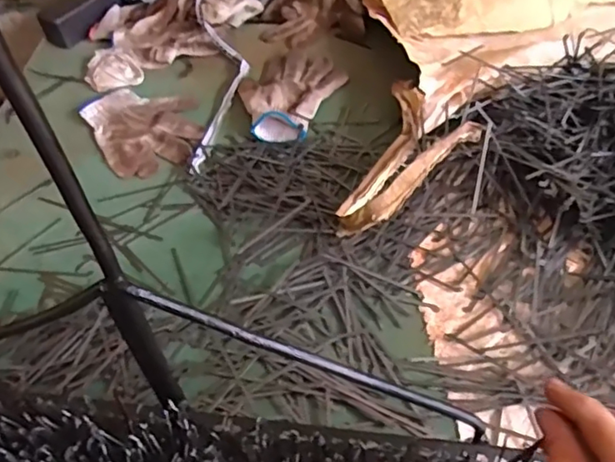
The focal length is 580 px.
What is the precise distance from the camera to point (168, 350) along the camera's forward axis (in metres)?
0.543

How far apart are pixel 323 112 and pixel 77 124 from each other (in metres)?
0.328

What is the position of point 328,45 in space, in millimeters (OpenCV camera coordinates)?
(31, -272, 853)

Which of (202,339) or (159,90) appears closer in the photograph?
(202,339)

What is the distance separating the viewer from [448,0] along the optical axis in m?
0.817

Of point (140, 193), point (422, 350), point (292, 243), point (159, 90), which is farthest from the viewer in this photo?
point (159, 90)

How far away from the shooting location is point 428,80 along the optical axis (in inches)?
27.77

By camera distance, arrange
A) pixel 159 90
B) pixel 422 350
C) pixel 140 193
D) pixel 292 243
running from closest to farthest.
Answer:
pixel 422 350, pixel 292 243, pixel 140 193, pixel 159 90

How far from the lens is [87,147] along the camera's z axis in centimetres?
74.2

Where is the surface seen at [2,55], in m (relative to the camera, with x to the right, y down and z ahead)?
(-0.112, -0.064, 0.213)

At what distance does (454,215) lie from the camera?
2.067 ft

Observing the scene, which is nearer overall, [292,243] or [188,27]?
[292,243]

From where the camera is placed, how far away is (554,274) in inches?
22.22

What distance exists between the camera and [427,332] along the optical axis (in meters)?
0.539

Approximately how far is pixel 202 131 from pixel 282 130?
107 mm

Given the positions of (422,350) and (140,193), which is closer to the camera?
(422,350)

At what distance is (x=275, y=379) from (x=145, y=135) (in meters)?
0.394

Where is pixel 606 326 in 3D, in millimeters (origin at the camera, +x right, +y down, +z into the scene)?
(266, 85, 517)

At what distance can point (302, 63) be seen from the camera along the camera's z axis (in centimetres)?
82.2

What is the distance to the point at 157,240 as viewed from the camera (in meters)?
0.645

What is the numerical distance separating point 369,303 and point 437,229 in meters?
0.121

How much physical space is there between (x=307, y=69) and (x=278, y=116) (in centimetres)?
12.7

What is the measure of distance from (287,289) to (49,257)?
282mm
